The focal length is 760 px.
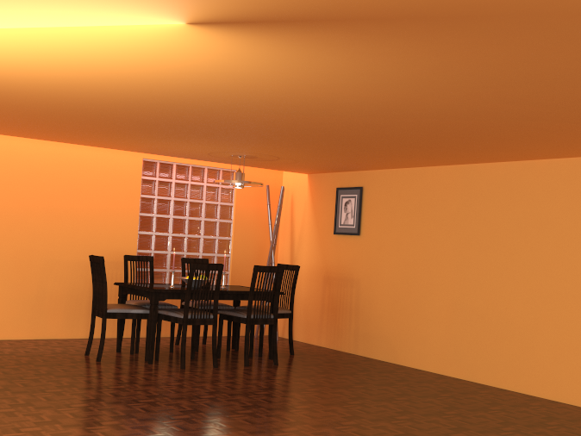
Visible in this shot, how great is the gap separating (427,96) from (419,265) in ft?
10.2

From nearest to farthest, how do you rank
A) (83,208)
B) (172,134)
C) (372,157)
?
(172,134) < (372,157) < (83,208)

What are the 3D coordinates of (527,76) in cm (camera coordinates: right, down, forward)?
(95, -57, 317)

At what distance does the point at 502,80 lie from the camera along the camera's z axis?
3.27 metres

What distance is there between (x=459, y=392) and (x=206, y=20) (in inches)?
151

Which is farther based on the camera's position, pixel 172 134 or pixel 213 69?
pixel 172 134

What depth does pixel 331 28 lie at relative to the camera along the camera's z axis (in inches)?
103

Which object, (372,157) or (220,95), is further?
(372,157)

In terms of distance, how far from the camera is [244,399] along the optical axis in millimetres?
4718

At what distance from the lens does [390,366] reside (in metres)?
6.54

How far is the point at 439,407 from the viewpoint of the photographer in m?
4.93

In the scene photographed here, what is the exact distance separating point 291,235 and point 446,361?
2.36 m

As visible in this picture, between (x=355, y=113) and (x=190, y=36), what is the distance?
5.23 feet

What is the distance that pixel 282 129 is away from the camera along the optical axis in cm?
494

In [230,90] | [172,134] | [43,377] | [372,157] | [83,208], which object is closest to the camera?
[230,90]

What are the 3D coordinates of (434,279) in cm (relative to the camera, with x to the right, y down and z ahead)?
(119, 51, 646)

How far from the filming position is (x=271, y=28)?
2639mm

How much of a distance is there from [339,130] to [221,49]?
198 cm

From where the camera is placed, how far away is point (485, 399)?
5355 mm

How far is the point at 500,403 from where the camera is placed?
5.24 meters

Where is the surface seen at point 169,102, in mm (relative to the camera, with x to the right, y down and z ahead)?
(-666, -633, 4181)

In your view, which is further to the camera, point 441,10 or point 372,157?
point 372,157

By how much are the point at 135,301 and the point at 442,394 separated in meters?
2.63
